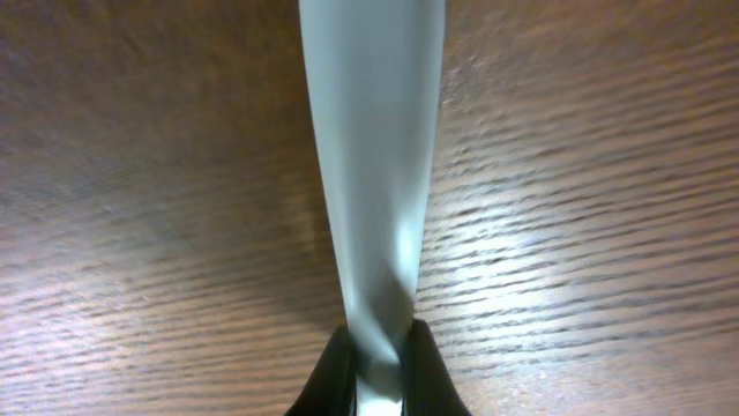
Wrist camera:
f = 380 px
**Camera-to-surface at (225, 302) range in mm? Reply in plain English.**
In this image, the depth of the surface at (225, 302) is roughly 95 millimetres.

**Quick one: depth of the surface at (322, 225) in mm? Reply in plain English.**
The scene depth at the surface at (322, 225) is 85 millimetres.

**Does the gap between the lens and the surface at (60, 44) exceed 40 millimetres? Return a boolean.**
True

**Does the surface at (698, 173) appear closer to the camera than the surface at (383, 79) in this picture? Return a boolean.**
False

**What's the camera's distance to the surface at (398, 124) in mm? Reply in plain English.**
The camera is separated from the surface at (398, 124) by 65 millimetres.

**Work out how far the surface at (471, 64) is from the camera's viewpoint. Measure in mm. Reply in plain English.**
Relative to the camera, the surface at (471, 64) sits at a depth of 70 millimetres.

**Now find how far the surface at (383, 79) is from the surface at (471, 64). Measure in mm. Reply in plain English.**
In the real scene, the surface at (471, 64) and the surface at (383, 79) are separated by 20 millimetres, point to point.

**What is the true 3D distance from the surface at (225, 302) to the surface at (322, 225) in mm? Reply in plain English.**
Measured in 3D, the distance from the surface at (225, 302) to the surface at (322, 225) is 34 millimetres.

